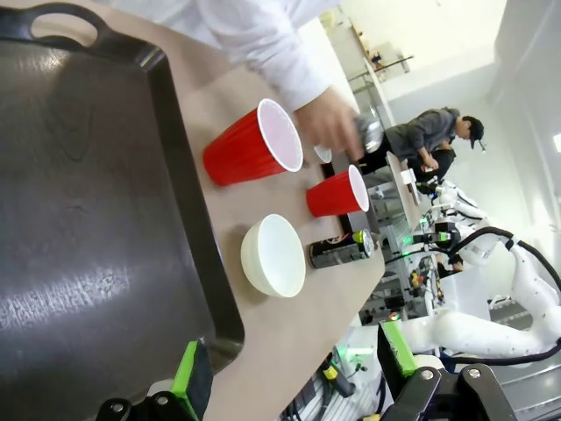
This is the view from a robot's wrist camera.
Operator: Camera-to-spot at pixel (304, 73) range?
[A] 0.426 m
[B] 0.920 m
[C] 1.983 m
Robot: [A]
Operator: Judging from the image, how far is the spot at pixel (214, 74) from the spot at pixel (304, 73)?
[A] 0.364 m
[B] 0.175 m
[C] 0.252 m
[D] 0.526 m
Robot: [B]
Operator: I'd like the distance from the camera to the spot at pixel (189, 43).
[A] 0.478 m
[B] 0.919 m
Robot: [A]
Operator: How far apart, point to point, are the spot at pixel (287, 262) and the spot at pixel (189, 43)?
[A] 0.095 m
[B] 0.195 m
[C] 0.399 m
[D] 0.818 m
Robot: [C]
